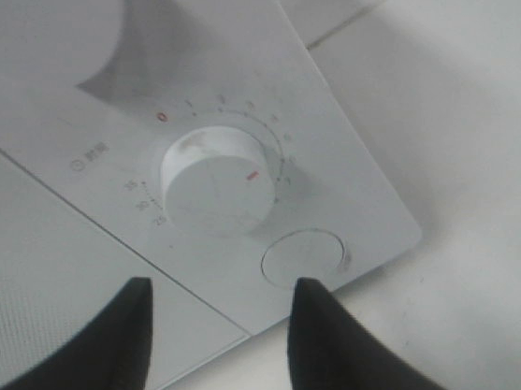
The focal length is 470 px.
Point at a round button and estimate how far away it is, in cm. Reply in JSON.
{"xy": [300, 257], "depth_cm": 19.3}
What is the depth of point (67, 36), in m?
0.112
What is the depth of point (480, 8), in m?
0.291
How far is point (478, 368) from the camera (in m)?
0.174
